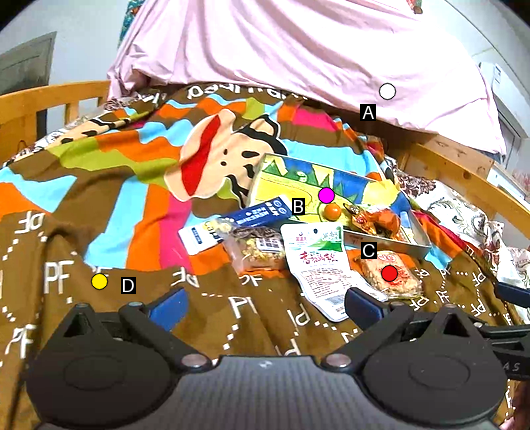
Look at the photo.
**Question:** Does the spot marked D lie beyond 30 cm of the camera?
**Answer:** no

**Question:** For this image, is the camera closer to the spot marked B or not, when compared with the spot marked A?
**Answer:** yes

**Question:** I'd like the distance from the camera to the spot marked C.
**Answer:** around 31.7 cm

